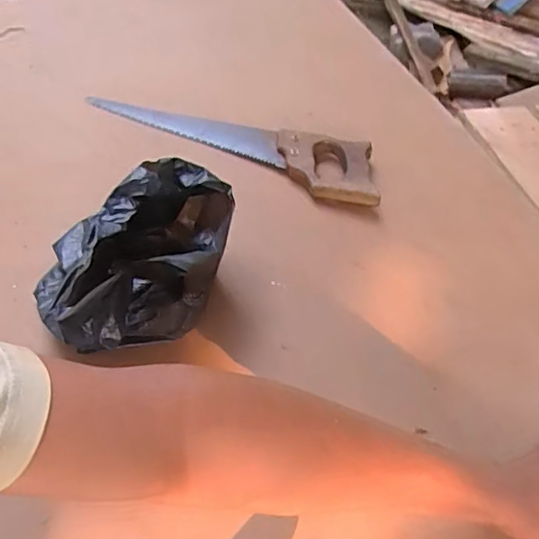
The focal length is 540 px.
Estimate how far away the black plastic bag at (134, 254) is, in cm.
51.7
